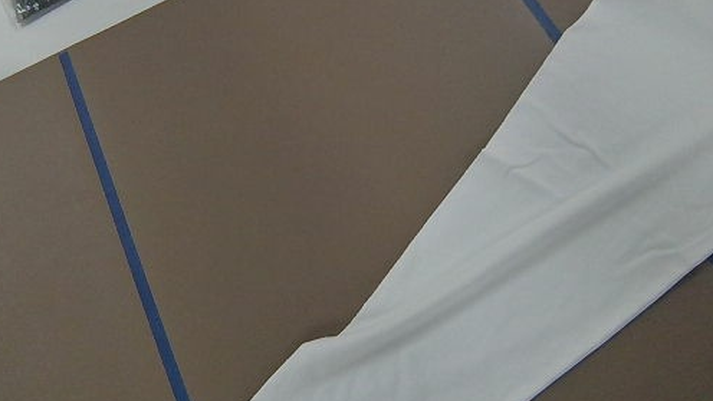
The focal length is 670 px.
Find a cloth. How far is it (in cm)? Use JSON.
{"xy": [636, 154], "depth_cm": 52.2}
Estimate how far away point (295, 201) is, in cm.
55.2
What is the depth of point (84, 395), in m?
0.521
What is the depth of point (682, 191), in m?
0.507
